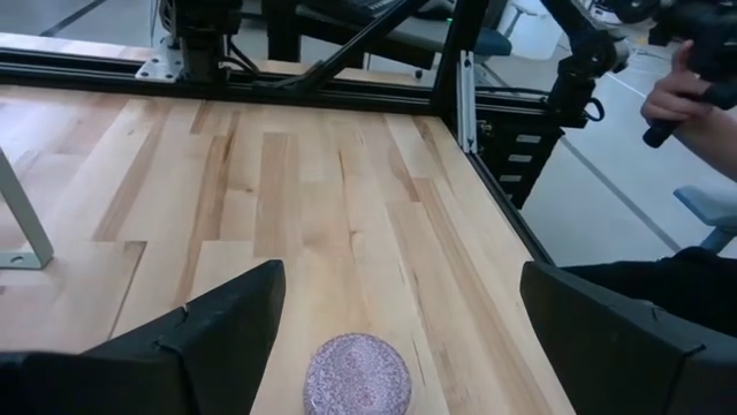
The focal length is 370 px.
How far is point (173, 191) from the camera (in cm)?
36.7
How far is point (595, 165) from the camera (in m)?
2.369
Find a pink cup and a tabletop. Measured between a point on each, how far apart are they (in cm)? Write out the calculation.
Pink cup: at (358, 375), depth ≈ 21.4 cm
Tabletop: at (298, 197), depth ≈ 39.3 cm
Gap in the image plane ≈ 12.9 cm
Depth gap = 39.3 - 21.4 = 17.9 cm
Total distance = sqrt(gap in the image plane^2 + depth gap^2) = sqrt(12.9^2 + 17.9^2) = 22.1 cm
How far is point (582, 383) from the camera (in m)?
0.082
